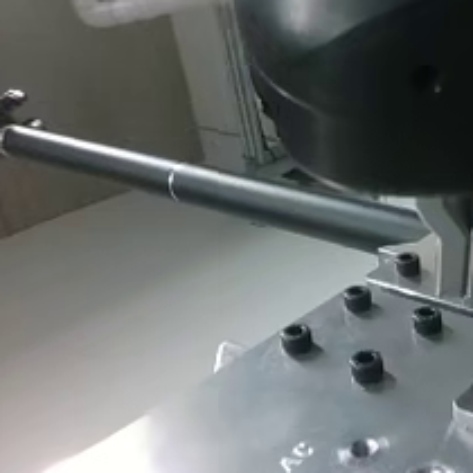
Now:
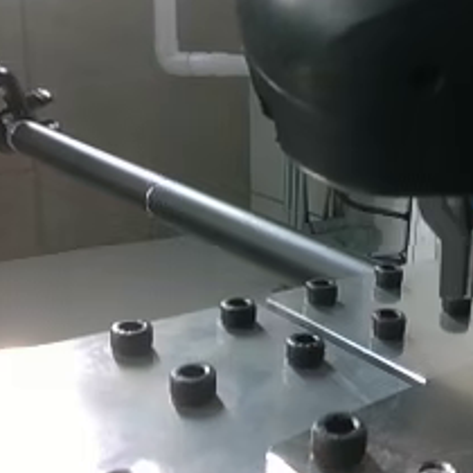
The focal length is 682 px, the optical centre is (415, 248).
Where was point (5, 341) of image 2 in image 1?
[3, 326]
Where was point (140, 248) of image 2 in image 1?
[104, 208]
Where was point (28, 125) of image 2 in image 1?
[14, 129]
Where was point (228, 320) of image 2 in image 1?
[352, 307]
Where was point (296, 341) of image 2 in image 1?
[420, 315]
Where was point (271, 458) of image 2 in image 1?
[457, 410]
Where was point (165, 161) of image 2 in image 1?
[106, 114]
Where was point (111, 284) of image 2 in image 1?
[88, 250]
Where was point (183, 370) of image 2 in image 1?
[358, 358]
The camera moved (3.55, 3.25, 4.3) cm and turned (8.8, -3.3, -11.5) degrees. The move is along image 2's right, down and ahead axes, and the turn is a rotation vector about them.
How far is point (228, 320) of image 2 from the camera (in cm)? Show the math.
In image 1: (352, 307)
Lens distortion: small
Without the rotation = (352, 307) rotated by (-8.8, 3.3, 11.5) degrees = (369, 403)
Shift in x = 369 - 228 = 141 px
Pixels from centre = 369 - 415 = -46 px
Depth = (focal length * move right - pixels from centre * move ahead) / shift = (682 * 3.55 - (-46) * 4.3) / 141 = (2421.1 - (-197.8)) / 141 = 2618.9 / 141 = 18.6 cm
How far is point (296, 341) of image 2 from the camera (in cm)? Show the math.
In image 1: (420, 315)
Lens distortion: small
Without the rotation = (420, 315) rotated by (-8.8, 3.3, 11.5) degrees = (435, 426)
Shift in x = 435 - 296 = 139 px
Pixels from centre = 435 - 415 = 20 px
Depth = (focal length * move right - pixels from centre * move ahead) / shift = (682 * 3.55 - 20 * 4.3) / 139 = (2421.1 - 86) / 139 = 2335.1 / 139 = 16.8 cm
